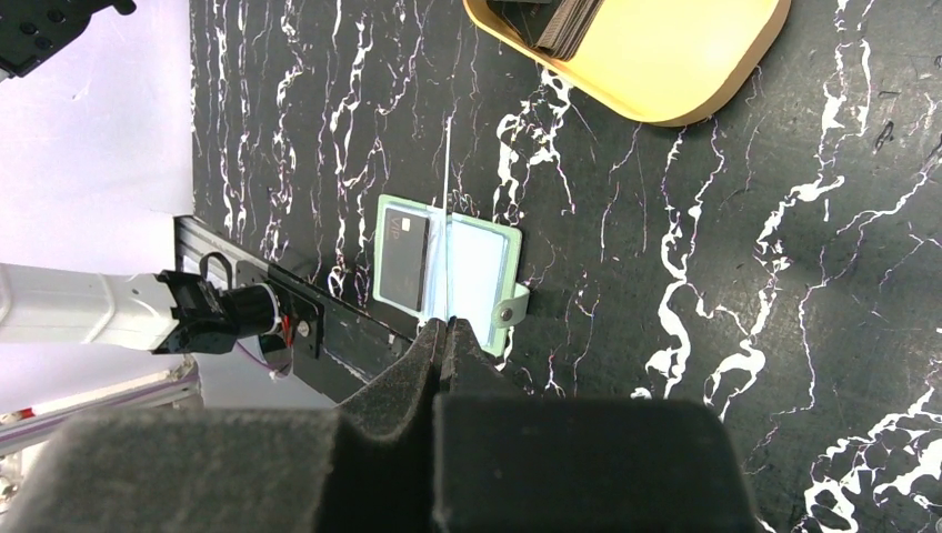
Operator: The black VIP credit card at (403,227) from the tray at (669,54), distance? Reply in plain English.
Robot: Straight-line distance, the black VIP credit card at (403,227) to the tray at (669,54): 0.247m.
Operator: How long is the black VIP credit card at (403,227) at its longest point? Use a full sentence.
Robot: End to end, the black VIP credit card at (403,227) spans about 0.084m.
